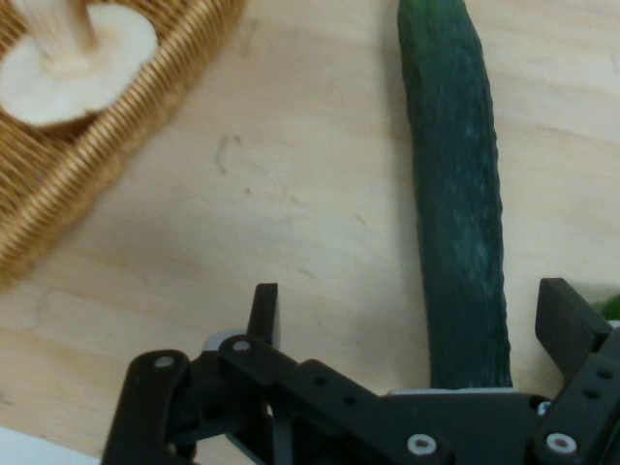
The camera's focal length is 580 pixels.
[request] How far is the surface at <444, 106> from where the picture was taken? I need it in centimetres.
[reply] I'd say 27 centimetres.
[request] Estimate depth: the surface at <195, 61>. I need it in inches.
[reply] Around 10 inches.
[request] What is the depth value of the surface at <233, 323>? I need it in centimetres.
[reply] The depth is 28 centimetres.
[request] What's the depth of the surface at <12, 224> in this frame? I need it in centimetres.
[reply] Somewhere near 22 centimetres.
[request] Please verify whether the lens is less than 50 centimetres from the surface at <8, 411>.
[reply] yes
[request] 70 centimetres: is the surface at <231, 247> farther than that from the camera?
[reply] no
